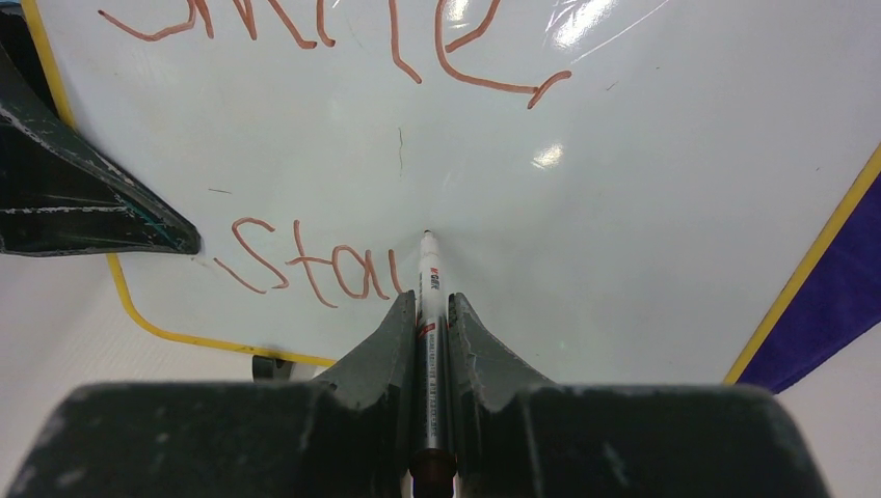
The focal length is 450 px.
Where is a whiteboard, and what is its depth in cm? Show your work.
Position in the image: (622, 144)
Endpoints: (154, 190), (846, 190)
Size in the image = 846 - 154 = 692 px
True size: about 31.3 cm
Depth = focal length * true size / size in the image = 450 * 31.3 / 692 = 20.4 cm
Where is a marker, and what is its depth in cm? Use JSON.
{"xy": [432, 461], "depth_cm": 8.3}
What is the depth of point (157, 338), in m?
0.302
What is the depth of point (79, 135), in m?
0.208
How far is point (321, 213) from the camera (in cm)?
21.8
